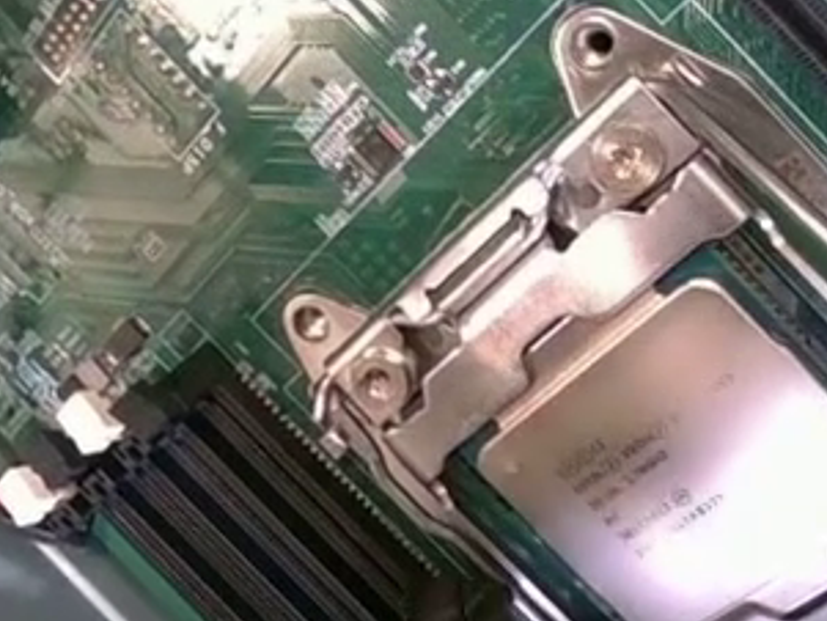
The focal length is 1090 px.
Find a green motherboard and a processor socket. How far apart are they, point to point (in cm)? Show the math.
Green motherboard: at (256, 26), depth: about 14.9 cm
Processor socket: at (690, 471), depth: about 14.1 cm
Difference in the image plane: about 8.3 cm
Depth difference = 14.9 - 14.1 = 0.8 cm
Straight-line distance = sqrt(difference in the image plane^2 + depth difference^2) = sqrt(8.3^2 + 0.8^2) = 8.3 cm
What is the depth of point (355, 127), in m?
0.149
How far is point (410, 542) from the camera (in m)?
0.169
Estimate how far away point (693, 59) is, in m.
0.129
